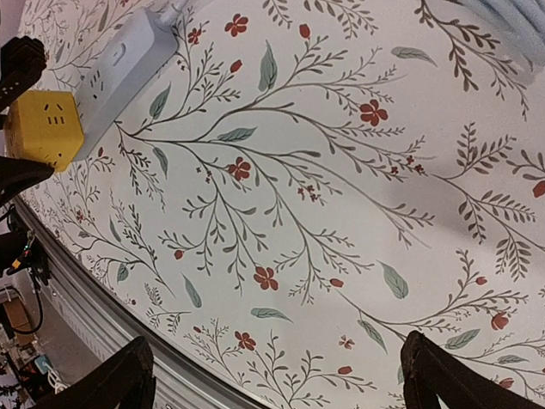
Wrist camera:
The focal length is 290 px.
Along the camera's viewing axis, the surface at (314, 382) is 7.6 inches out.
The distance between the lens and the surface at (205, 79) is 7.2 inches.
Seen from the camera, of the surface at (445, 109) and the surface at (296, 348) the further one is the surface at (296, 348).
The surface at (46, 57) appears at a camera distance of 11.5 inches.
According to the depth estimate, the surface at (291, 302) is 7.4 inches from the camera.
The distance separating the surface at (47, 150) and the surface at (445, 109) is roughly 11.1 inches.
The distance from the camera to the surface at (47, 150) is 7.6 inches.
